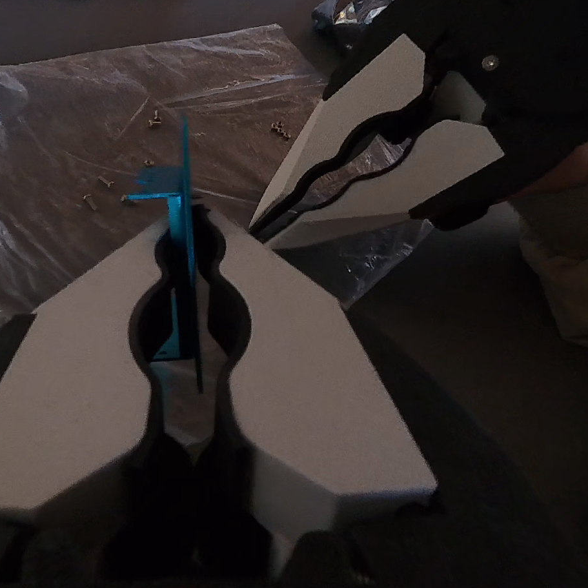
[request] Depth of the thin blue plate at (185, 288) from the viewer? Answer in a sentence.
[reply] The depth of the thin blue plate at (185, 288) is 4.7 inches.
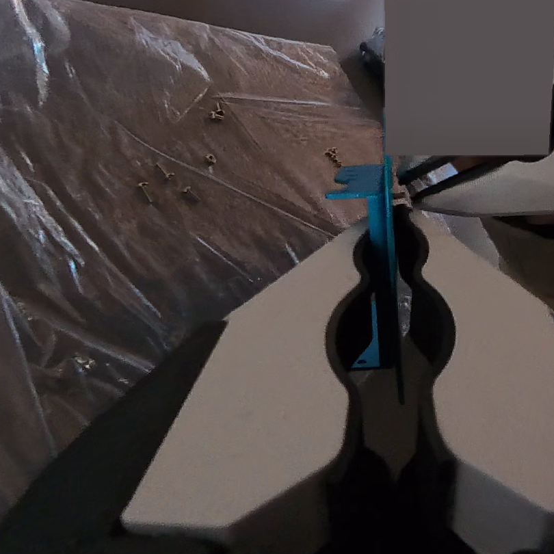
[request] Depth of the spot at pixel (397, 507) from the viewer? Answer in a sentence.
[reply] The depth of the spot at pixel (397, 507) is 7.5 inches.
